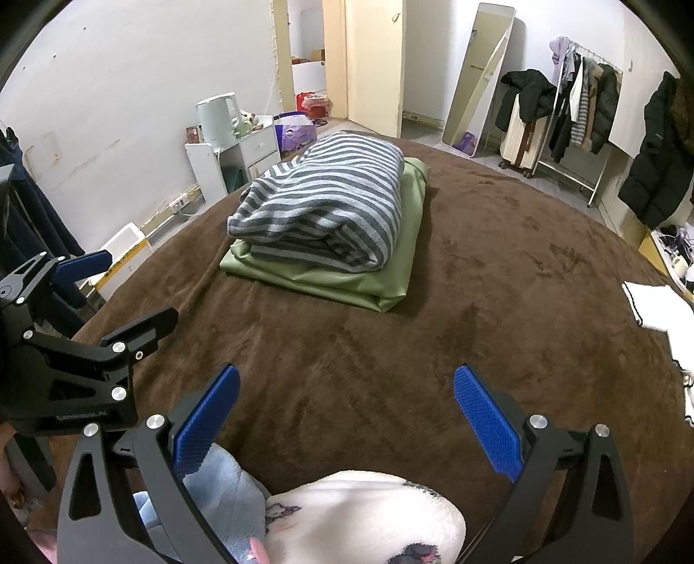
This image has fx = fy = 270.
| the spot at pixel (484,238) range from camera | 0.45 metres. |
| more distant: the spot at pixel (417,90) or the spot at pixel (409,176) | The spot at pixel (417,90). |
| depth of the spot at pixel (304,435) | 0.26 metres. |
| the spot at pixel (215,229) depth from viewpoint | 0.45 metres. |
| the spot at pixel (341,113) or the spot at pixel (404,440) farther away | The spot at pixel (341,113). |
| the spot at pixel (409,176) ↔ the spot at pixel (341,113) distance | 2.36 metres. |
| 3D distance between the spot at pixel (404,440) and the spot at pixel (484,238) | 0.38 metres. |
